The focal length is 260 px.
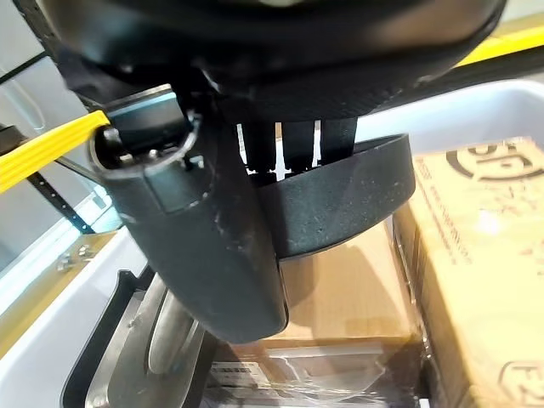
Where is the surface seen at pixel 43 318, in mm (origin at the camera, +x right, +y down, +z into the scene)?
(-220, 103, 244)

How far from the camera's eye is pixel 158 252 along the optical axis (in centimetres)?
6.0

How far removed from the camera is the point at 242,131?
0.087m

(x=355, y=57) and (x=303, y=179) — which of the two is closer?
(x=355, y=57)

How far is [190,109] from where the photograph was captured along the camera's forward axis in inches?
2.12

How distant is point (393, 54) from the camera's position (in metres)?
0.047

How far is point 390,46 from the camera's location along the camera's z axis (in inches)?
1.76

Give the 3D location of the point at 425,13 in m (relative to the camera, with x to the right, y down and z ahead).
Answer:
(0.024, -0.032, 0.040)

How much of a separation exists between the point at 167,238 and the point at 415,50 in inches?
2.43

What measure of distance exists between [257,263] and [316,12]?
0.053 meters

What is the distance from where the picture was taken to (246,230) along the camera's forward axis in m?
0.064

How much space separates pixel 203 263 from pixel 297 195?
32mm

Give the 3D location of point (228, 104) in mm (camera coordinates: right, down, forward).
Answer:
(-10, -25, 59)

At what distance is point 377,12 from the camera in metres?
0.040

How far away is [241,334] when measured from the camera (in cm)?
7.7

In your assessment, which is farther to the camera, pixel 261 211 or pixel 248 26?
pixel 261 211

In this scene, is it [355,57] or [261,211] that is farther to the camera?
[261,211]

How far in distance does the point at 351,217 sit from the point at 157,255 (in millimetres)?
54

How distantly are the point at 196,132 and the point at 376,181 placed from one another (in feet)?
0.179

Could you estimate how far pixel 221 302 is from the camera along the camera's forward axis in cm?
6.9

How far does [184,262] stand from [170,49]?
4.4cm
